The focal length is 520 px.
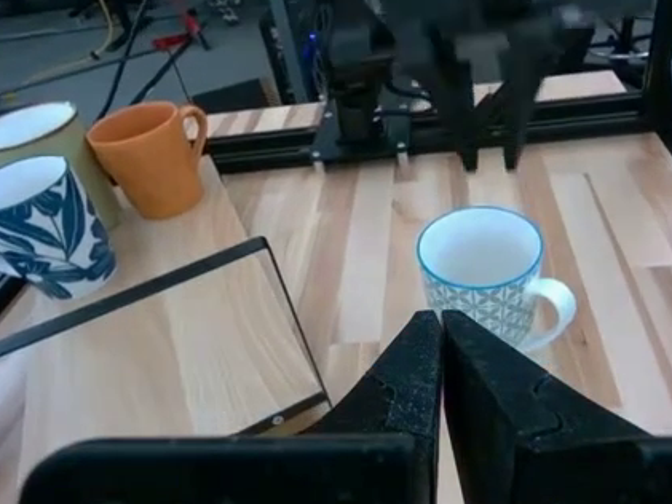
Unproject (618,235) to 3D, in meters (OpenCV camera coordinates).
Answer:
(0.266, -0.016, 0.461)

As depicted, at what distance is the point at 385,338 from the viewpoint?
43.3 cm

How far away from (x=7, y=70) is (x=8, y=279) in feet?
15.534

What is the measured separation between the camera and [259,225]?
599mm

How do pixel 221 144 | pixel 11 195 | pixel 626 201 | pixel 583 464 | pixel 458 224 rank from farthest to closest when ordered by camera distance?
1. pixel 221 144
2. pixel 626 201
3. pixel 11 195
4. pixel 458 224
5. pixel 583 464

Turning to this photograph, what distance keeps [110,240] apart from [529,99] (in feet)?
1.440

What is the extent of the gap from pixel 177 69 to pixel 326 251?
3587mm

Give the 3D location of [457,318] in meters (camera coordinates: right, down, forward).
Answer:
(0.024, 0.013, 0.101)

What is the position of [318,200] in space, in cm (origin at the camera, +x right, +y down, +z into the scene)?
(-1.9, -6.1, 61.4)

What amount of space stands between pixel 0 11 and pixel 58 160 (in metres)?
5.841

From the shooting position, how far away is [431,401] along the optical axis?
66 millimetres

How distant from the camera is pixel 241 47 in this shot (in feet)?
12.653

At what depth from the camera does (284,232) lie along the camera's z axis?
22.85 inches

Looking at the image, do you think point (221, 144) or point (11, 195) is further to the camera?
point (221, 144)

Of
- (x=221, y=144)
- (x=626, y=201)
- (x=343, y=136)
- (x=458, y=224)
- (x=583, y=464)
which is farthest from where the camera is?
(x=221, y=144)

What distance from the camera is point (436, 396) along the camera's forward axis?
69 mm

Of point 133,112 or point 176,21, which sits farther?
point 176,21

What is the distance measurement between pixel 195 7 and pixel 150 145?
4769mm

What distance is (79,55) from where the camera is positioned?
4.390 meters

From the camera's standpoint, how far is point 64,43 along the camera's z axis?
15.732 ft

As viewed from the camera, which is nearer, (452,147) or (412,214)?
(412,214)

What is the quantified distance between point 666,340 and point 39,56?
5.346m

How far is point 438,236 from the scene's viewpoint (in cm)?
34.1
